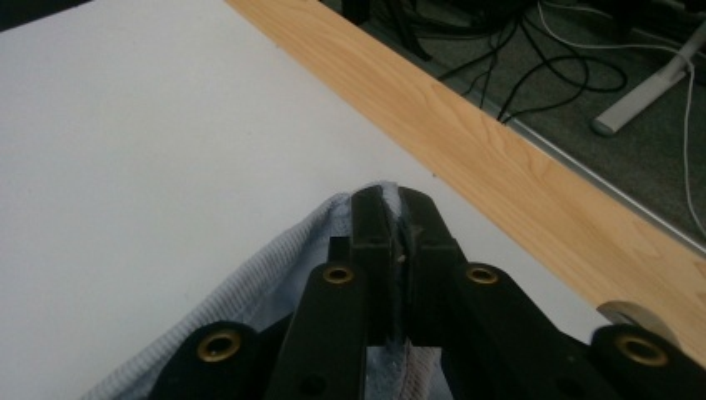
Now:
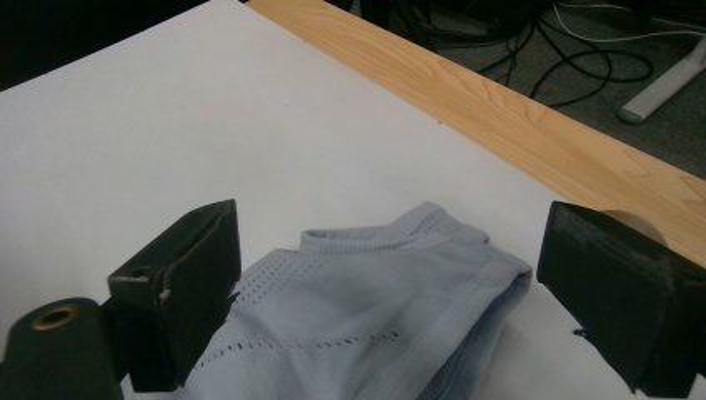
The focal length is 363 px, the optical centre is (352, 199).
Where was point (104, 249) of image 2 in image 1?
out of view
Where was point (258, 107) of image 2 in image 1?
[216, 131]
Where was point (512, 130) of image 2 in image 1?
[512, 185]
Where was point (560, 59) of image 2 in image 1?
[540, 61]
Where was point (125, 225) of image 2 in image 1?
[28, 292]
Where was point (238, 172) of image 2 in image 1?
[185, 223]
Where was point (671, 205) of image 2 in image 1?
[686, 300]
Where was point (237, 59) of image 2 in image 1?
[193, 60]
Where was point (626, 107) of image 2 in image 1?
[600, 119]
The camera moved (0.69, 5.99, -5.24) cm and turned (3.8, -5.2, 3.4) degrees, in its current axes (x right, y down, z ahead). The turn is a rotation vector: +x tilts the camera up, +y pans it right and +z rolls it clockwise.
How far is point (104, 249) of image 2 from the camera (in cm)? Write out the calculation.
Same point in image 1: out of view, so can't triangulate
Estimated depth ≈ 26.4 cm
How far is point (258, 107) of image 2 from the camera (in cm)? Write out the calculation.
Same point in image 1: (216, 131)
Lens distortion: small
Corrected for the turn = (216, 131) rotated by (-3.8, 5.2, -3.4) degrees = (251, 164)
Parallax in y = 164 − 107 = 57 px
Pixels from centre = 164 − 199 = -35 px
Depth = (focal length × move down − pixels from centre × move ahead) / parallax = (363 × 5.99 − (-35) × (-5.24)) / 57 = (2174.37 − 183.4) / 57 = 1990.97 / 57 = 34.9 cm
